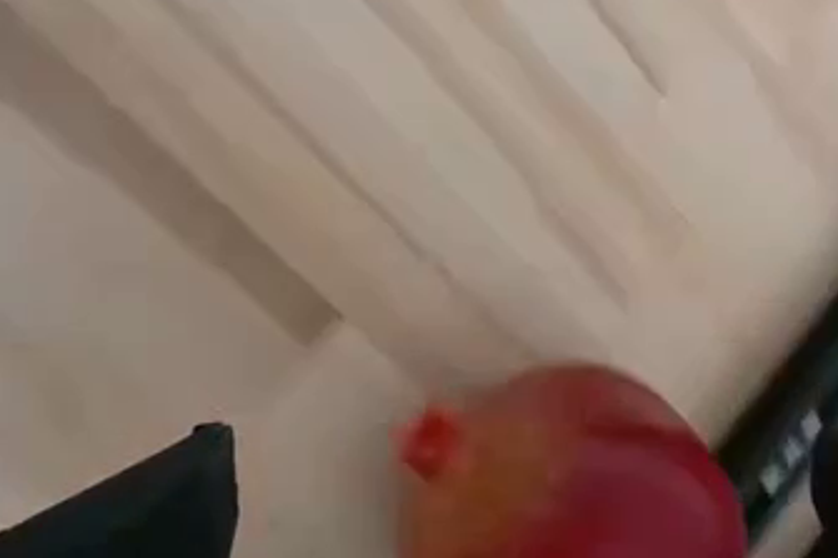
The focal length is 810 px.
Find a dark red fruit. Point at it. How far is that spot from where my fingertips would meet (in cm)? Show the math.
Where the fingertips would meet: at (540, 454), depth ≈ 10.9 cm
Dark red fruit: at (569, 524), depth ≈ 16.5 cm
Ahead = object depth − fingertip depth = 16.5 − 10.9 = 5.6 cm
Right of the fingertips ≈ 1.1 cm
Down from the fingertips ≈ 2.4 cm
Distance = √(ahead² + right² + down²) = √(5.6² + 1.1² + 2.4²) = 6.2 cm
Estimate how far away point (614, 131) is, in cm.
23.9
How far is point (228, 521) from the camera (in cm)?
10.0
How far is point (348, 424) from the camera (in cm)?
21.8
